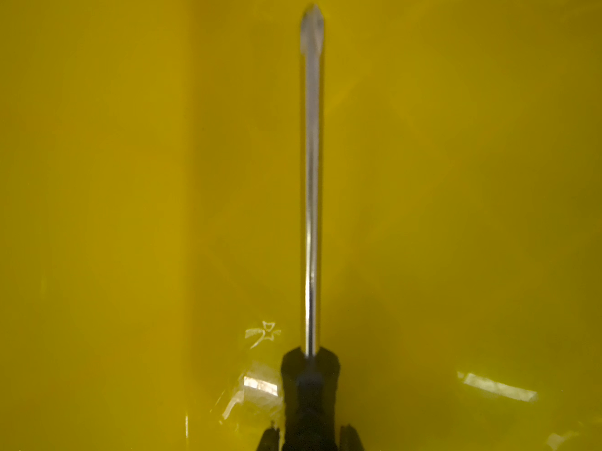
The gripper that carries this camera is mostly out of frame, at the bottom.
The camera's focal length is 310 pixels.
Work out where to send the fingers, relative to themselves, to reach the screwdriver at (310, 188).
right 0 millimetres, up 71 millimetres, forward 10 millimetres
